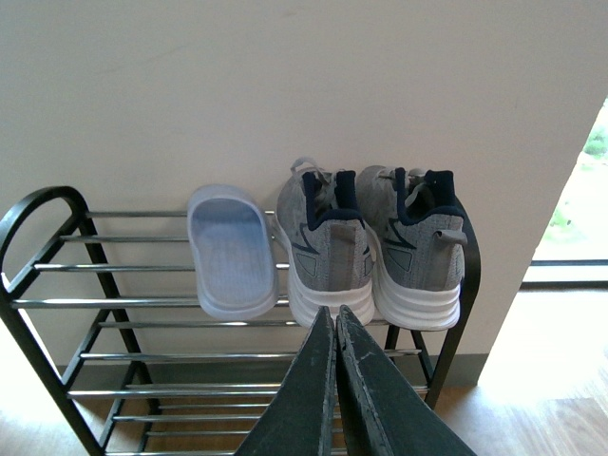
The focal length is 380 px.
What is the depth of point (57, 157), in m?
0.490
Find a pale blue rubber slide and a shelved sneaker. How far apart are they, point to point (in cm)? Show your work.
Pale blue rubber slide: at (229, 235), depth ≈ 44.1 cm
Shelved sneaker: at (408, 282), depth ≈ 31.1 cm
Difference across the image ≈ 17.7 cm
Depth difference = 44.1 - 31.1 = 13.0 cm
Straight-line distance = sqrt(difference across the image^2 + depth difference^2) = sqrt(17.7^2 + 13.0^2) = 22.0 cm
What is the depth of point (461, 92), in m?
0.468
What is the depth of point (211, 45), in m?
0.426
